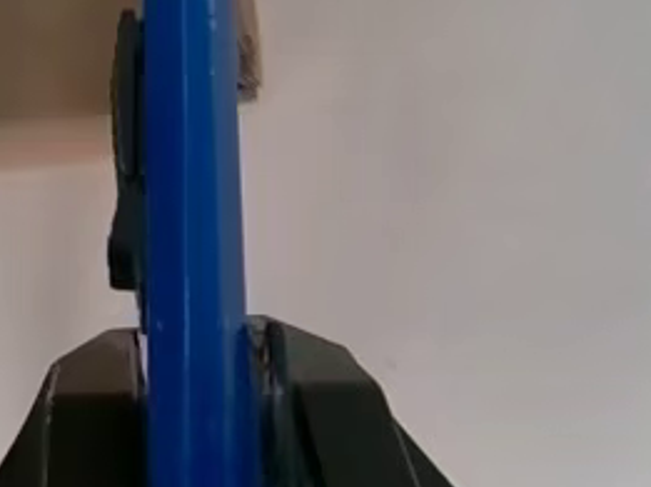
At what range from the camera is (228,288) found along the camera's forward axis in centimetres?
7.1

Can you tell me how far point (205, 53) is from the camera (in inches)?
2.91

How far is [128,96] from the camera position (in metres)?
0.078

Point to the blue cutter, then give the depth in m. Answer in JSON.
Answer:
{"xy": [183, 53], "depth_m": 0.073}

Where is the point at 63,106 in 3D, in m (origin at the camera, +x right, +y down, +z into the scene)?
(-0.028, -0.015, 0.103)

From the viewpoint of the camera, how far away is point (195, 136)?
7.2cm

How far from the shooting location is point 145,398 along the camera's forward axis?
0.073 metres

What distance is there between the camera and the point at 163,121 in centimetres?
7.2

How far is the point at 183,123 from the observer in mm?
72

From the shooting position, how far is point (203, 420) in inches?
2.61
